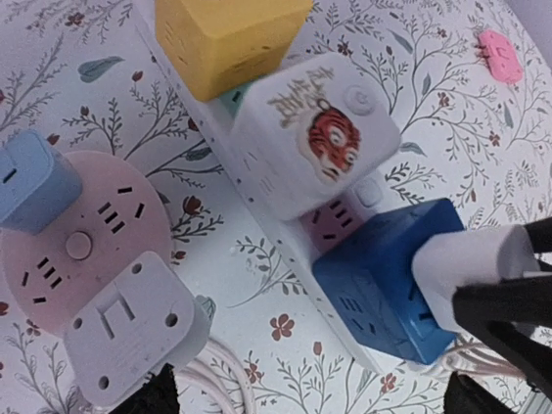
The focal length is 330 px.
Along the horizontal axis of the image, is the power strip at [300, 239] left or right of the white plug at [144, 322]? Answer in JSON.
=> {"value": "right"}
Is the gripper situated to the left of the blue cube at [364, 275]? Answer in JSON.
=> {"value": true}
Based on the image, should the gripper go right or left to line up with the round pink socket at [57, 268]? Answer in JSON.
=> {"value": "left"}
To reach the white plug, which is stationary, would the power strip move closer to the camera or farther from the camera? Answer in JSON.
=> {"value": "closer"}
